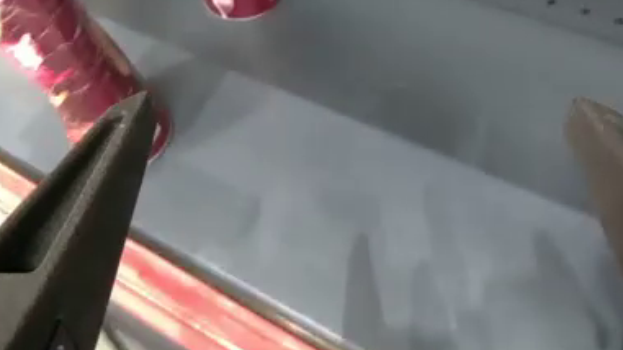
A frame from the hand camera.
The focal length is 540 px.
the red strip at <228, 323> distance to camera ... 33.3 cm
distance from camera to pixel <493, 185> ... 35.2 cm
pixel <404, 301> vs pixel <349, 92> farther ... pixel <349, 92>
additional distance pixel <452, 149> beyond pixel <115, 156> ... 26.8 cm
